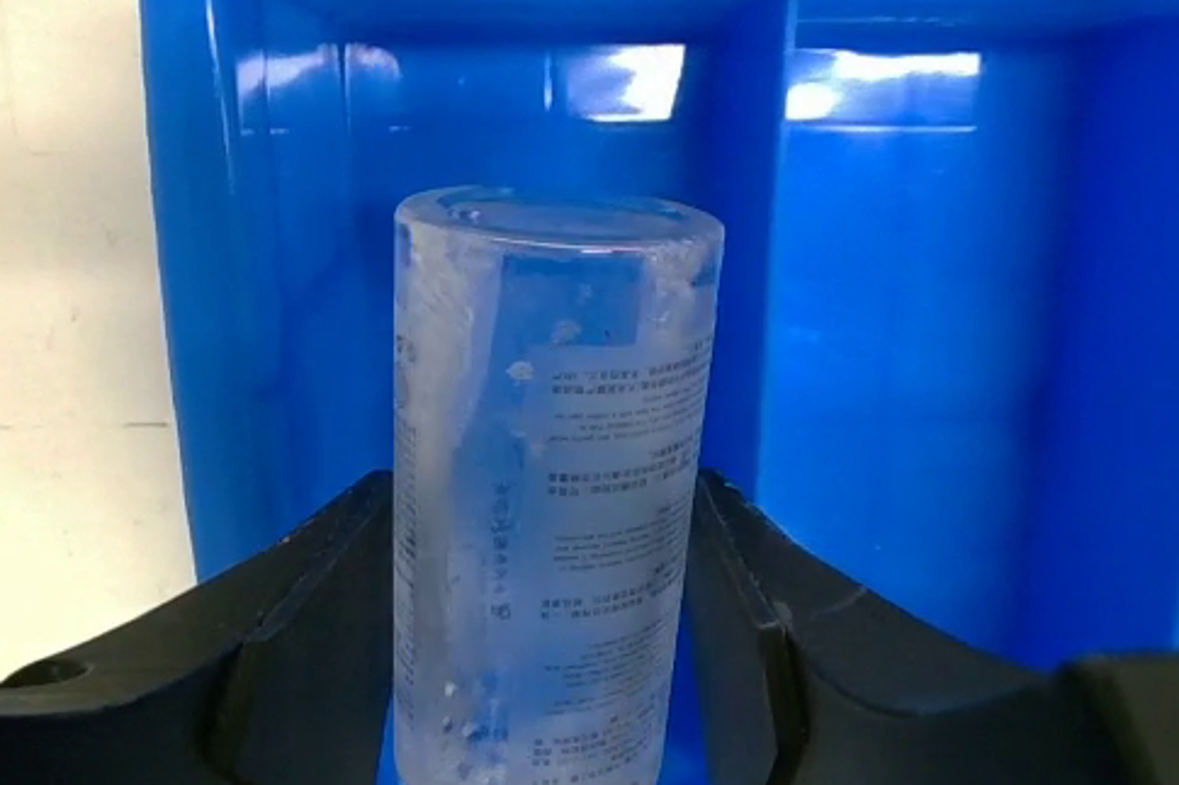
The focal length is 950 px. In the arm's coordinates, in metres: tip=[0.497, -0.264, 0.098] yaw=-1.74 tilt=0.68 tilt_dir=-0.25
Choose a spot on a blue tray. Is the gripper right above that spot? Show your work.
Blue tray: at (1010, 127)
Where the gripper would land: (538, 486)
Gap right in the image: about 0.107 m
Gap up in the image: about 0.058 m
Image right, in the arm's axes = (cos(yaw), sin(yaw)) = (cos(-1.74), sin(-1.74)) = (-0.168, -0.986)
Image up, in the arm's axes = (-sin(yaw), cos(yaw)) = (0.986, -0.168)
Move = gap right * image right + gap up * image up = 0.107 * (-0.168, -0.986) + 0.058 * (0.986, -0.168) = (0.039, -0.115) m
New position = tip + move = (0.497, -0.264) + (0.039, -0.115) = (0.536, -0.379) m
Length of the move = sqrt(0.039^2 + (-0.115)^2) = 0.121 m
Lined up (within 0.02 m)? 0.121 >= 0.02, so no
